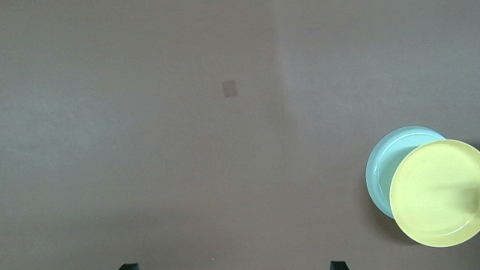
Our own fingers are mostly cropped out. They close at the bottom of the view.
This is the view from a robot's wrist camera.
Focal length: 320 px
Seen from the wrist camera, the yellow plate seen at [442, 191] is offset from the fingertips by 30.1 cm to the right.
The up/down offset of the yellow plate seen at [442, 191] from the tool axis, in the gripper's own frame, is 3.7 cm down.
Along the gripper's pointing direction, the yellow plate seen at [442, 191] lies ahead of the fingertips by 33.2 cm.
